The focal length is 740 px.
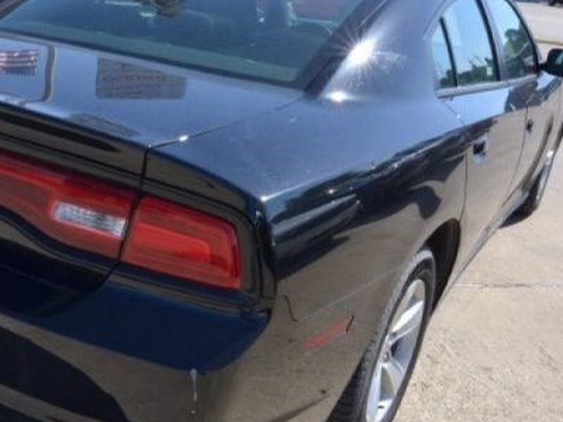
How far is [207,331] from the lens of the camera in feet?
5.26

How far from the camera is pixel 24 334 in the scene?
1668 mm

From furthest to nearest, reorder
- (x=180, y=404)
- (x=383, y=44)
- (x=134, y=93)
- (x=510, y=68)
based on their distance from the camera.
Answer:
(x=510, y=68)
(x=383, y=44)
(x=134, y=93)
(x=180, y=404)

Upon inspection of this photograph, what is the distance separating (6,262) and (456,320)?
269 centimetres

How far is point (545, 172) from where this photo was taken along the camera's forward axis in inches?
224

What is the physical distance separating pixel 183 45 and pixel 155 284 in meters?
1.09

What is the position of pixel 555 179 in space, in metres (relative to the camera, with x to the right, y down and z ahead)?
(2.40, -0.28, 6.94)

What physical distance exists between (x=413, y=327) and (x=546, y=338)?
1378 millimetres

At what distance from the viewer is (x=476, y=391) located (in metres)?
3.27

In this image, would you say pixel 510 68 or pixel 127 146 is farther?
pixel 510 68

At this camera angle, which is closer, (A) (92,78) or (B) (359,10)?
(A) (92,78)

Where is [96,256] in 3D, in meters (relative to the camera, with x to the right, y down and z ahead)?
(-0.43, 0.11, 1.67)

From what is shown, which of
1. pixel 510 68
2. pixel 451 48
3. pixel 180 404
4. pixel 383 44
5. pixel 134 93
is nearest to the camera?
pixel 180 404

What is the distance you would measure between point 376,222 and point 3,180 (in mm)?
1002

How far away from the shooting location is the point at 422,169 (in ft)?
7.72

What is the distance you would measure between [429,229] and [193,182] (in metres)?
1.11

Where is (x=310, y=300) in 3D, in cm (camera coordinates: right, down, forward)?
(7, 22, 179)

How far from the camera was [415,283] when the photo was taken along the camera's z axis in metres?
2.62

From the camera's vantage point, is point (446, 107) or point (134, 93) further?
point (446, 107)

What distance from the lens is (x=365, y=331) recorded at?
216cm

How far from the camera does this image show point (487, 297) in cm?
424

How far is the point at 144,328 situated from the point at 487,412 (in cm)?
199

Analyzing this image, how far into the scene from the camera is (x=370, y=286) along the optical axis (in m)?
2.10
